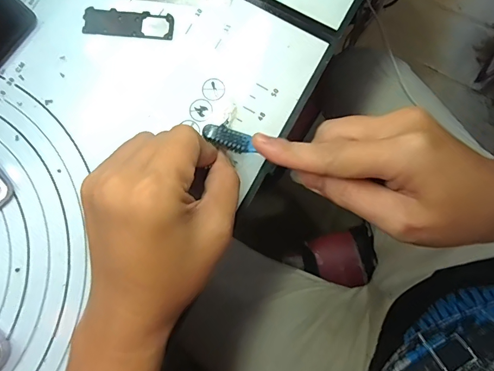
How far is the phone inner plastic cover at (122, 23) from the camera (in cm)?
29.7
